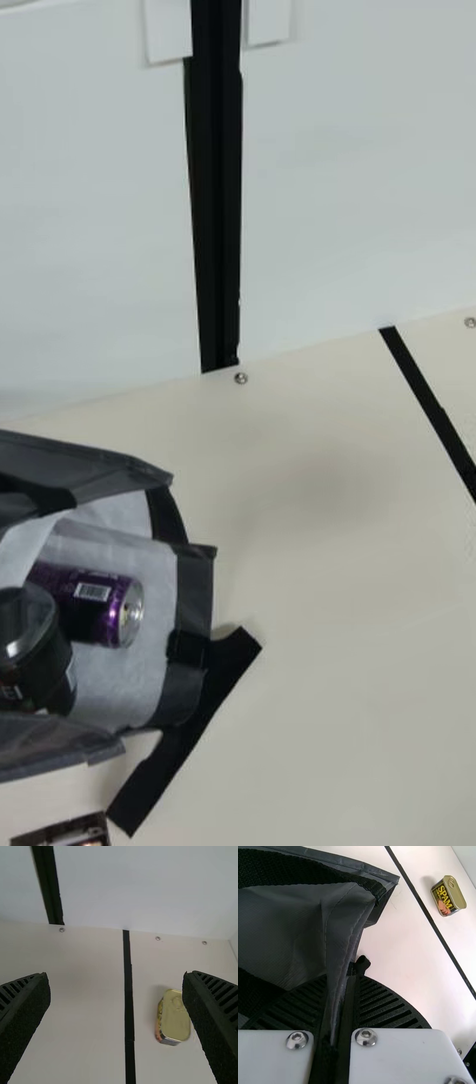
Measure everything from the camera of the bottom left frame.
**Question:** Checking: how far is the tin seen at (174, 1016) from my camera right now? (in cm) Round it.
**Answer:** 36 centimeters

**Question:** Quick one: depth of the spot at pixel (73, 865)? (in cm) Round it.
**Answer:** 39 centimeters

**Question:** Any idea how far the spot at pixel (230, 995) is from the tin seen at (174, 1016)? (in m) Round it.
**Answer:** 0.30 meters

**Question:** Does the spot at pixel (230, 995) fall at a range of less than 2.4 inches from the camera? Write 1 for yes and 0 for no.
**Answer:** 0

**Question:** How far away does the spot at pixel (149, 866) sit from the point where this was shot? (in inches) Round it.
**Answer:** 15 inches

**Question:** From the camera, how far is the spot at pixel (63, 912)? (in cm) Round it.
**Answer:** 49 centimeters

